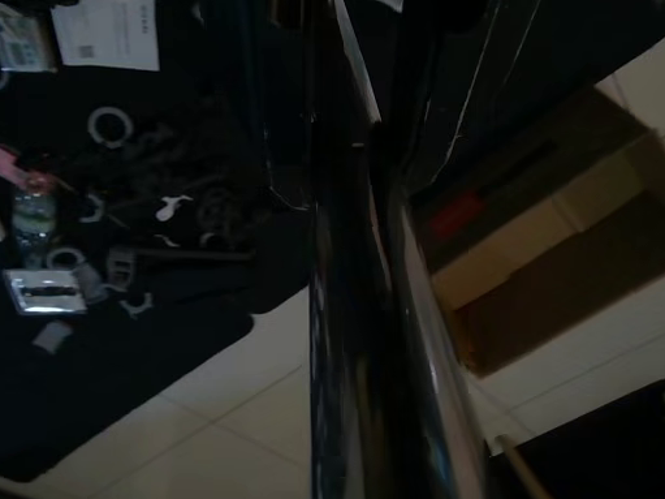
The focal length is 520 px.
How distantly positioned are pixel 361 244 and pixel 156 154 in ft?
2.463

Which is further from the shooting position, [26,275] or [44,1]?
[26,275]

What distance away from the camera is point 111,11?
68.1cm

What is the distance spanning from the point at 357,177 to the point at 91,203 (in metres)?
0.854

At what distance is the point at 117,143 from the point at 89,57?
0.123 metres

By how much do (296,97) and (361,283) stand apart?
3.0cm

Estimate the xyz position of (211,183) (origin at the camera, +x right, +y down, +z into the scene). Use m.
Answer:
(-0.189, -0.105, 0.820)

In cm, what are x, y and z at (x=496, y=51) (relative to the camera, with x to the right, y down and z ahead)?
(2.1, -2.5, 6.9)

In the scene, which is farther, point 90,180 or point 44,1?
point 90,180

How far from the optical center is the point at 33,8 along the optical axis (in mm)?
645

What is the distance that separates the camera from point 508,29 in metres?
0.067

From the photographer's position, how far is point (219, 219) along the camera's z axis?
0.842 meters

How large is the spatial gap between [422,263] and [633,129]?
773mm

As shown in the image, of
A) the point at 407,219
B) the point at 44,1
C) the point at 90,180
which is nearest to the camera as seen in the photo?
the point at 407,219

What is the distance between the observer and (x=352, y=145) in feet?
0.259

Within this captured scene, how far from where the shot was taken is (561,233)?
100.3 cm

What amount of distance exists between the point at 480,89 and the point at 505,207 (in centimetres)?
75.4

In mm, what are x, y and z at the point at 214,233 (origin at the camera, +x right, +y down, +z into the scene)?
(-204, -29, 905)

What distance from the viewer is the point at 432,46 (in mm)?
68

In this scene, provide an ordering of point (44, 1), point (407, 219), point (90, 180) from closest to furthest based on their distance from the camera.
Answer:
point (407, 219), point (44, 1), point (90, 180)

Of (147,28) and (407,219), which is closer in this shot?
(407,219)

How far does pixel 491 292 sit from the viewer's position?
1058mm

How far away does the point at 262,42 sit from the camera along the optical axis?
0.069 m
